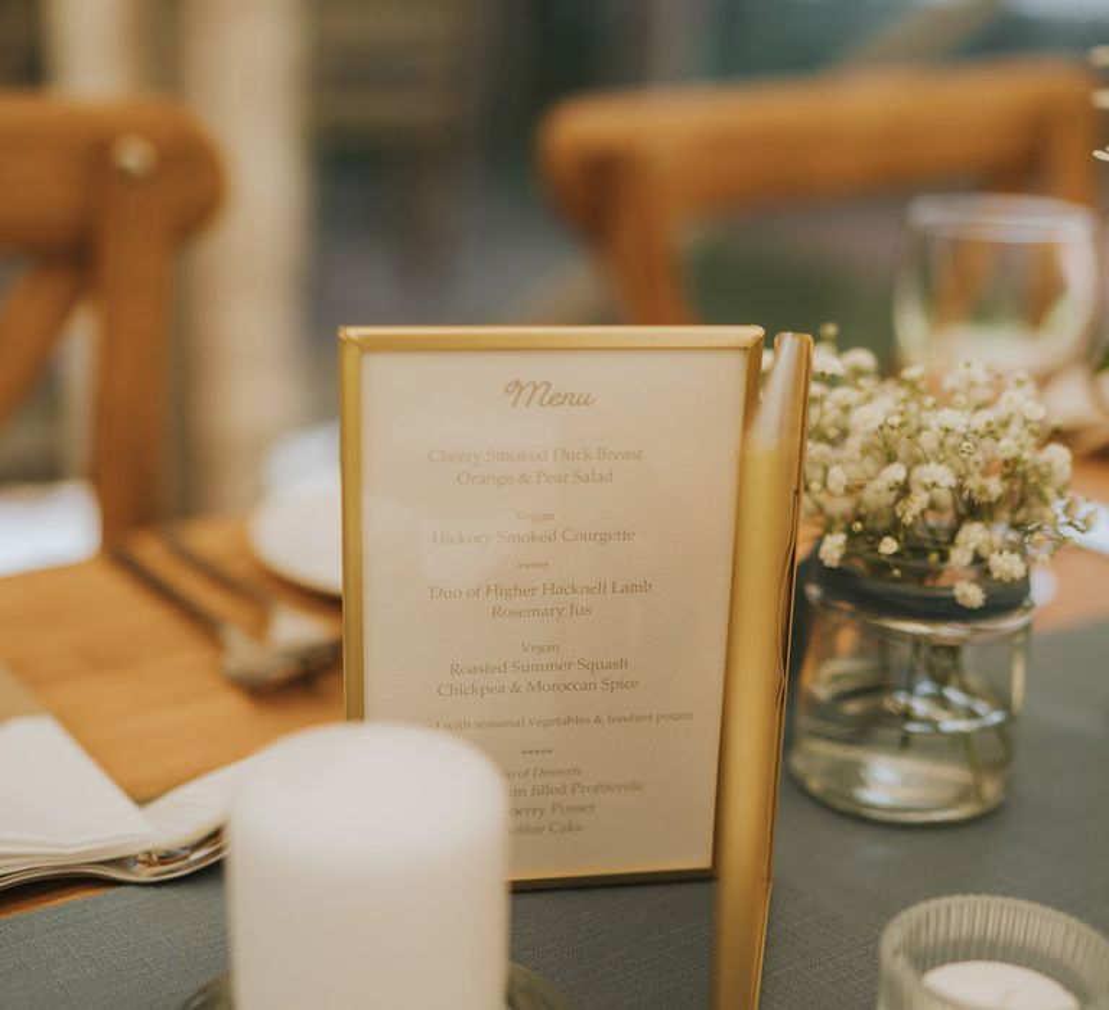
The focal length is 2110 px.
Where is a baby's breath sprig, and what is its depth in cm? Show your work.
Position in the image: (934, 473)
Opposite edges: (810, 413), (1070, 534)
Span in the image = sqrt((1070 - 810)^2 + (534 - 413)^2) = 287 px
True span: about 9.8 cm
Depth = focal length * true span / span in the image = 2110 * 9.8 / 287 = 72.0 cm
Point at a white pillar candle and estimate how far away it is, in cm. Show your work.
Position in the image: (370, 873)
Opposite edges: (321, 1006), (422, 729)
Span in the image = sqrt((422 - 321)^2 + (1006 - 729)^2) = 295 px
True span: about 7.8 cm
Depth = focal length * true span / span in the image = 2110 * 7.8 / 295 = 55.8 cm
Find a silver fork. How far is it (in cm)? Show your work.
Position in the image: (238, 642)
Opposite edges: (111, 556), (311, 674)
Span in the image = sqrt((311 - 111)^2 + (674 - 556)^2) = 232 px
True span: about 9.1 cm
Depth = focal length * true span / span in the image = 2110 * 9.1 / 232 = 82.8 cm
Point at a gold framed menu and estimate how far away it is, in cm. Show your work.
Position in the image: (558, 573)
Opposite edges: (493, 331), (640, 876)
Span in the image = sqrt((640 - 493)^2 + (876 - 331)^2) = 564 px
True span: about 18.1 cm
Depth = focal length * true span / span in the image = 2110 * 18.1 / 564 = 67.7 cm
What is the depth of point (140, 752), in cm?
76.9
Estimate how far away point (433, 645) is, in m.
0.674
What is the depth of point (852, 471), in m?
0.723
